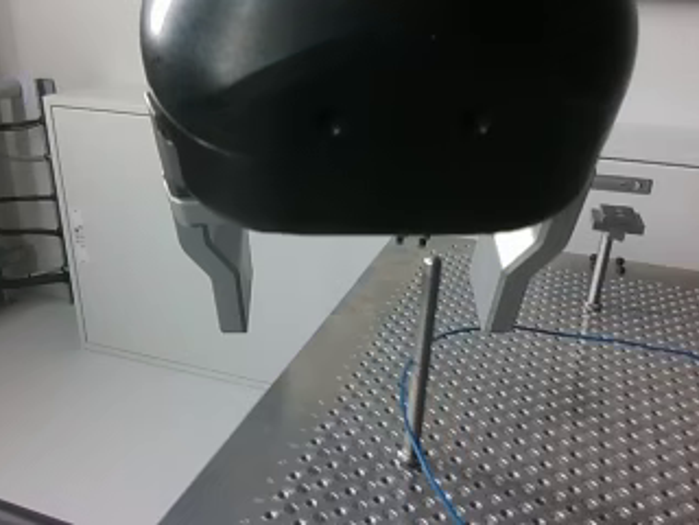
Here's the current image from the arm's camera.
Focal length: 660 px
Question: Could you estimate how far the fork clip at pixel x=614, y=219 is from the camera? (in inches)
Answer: 25.4 inches.

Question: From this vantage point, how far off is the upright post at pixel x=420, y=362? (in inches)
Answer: 17.3 inches.

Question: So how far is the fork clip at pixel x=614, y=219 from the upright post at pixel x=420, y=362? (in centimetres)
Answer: 30.7 centimetres.

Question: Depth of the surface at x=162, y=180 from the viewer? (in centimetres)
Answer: 156.8 centimetres.

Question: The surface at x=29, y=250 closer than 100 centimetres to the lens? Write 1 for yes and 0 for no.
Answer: 0

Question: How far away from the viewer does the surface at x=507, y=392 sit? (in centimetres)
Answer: 56.1 centimetres.

